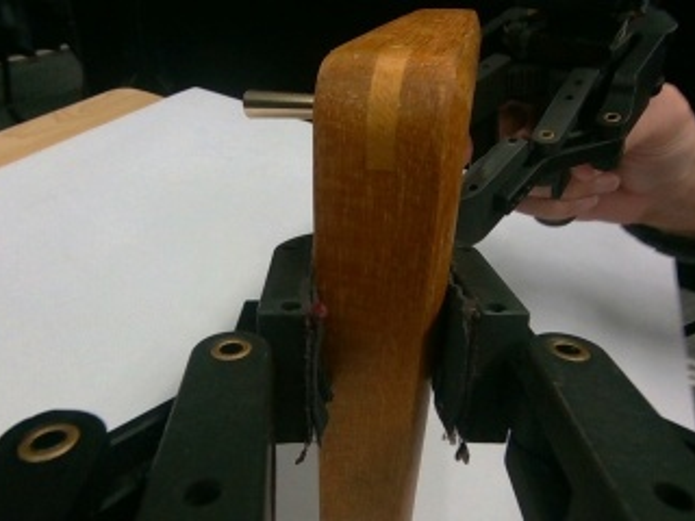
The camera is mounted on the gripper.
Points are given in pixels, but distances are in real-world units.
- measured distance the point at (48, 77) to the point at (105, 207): 81in
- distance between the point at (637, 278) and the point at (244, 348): 15in
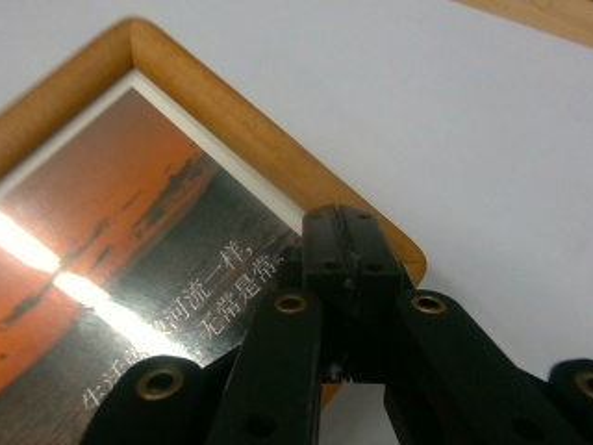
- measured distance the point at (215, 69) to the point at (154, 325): 7in
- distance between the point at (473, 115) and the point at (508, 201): 2in
